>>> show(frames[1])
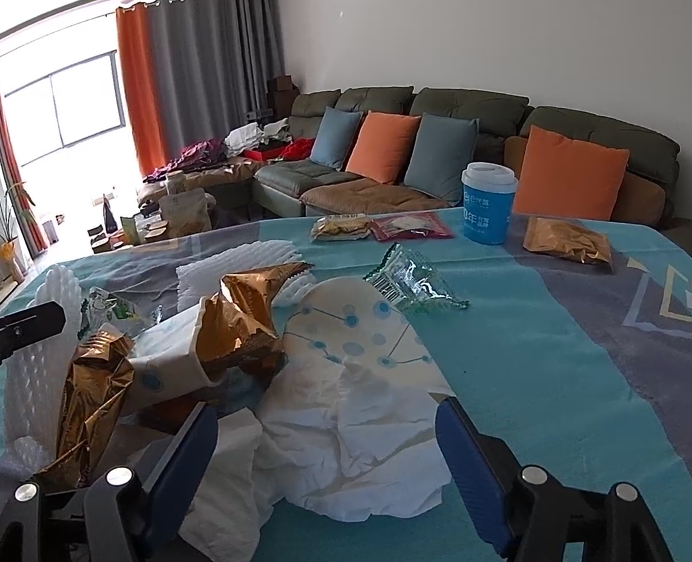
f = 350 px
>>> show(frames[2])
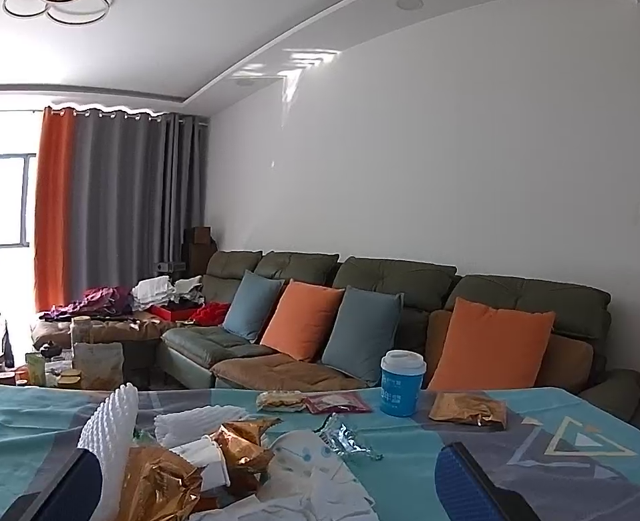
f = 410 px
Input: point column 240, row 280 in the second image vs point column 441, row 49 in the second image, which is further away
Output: Point column 240, row 280 in the second image.
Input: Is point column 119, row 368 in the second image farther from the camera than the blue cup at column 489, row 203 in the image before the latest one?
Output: Yes.
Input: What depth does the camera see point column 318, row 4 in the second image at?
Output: Around 2200 mm.
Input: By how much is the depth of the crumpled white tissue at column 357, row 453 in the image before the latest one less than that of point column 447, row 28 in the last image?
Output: 1905 mm.
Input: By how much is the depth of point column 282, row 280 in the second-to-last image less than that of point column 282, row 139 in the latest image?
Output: 3035 mm.
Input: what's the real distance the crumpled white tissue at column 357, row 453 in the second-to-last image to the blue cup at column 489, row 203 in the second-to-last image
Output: Around 285 mm.
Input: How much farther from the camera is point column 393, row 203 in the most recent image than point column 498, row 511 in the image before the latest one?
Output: 2248 mm.
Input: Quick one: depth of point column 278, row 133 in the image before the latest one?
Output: Around 2875 mm.
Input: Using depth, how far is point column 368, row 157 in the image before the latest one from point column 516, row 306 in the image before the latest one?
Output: Around 1777 mm.
